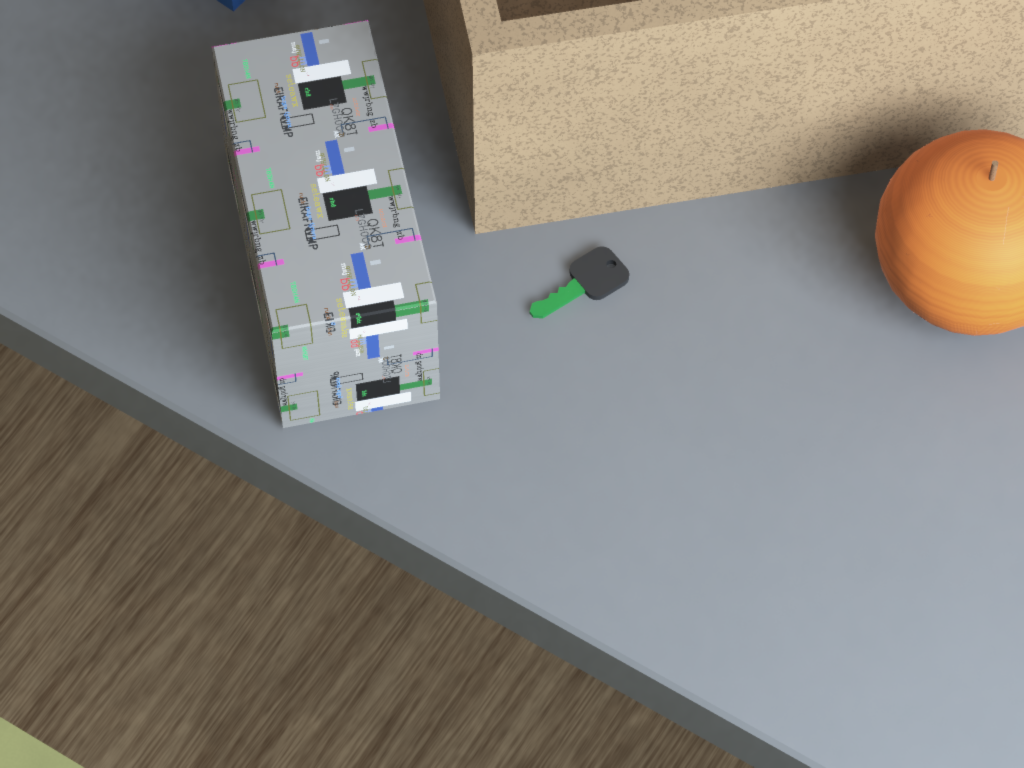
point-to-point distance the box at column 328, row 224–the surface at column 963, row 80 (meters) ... 0.26
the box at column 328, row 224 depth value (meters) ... 1.21
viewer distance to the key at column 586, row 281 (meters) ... 1.28
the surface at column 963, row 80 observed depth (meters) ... 1.26
